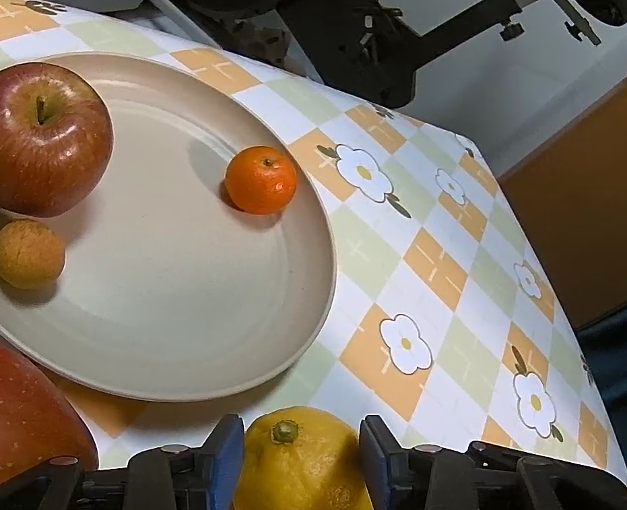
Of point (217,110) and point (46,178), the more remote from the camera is point (217,110).
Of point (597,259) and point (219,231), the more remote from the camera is point (597,259).
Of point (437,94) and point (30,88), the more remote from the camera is point (437,94).
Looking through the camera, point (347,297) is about 0.291 metres away.
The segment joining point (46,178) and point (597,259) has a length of 0.855 metres.
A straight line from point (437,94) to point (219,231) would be 1.255 metres long.
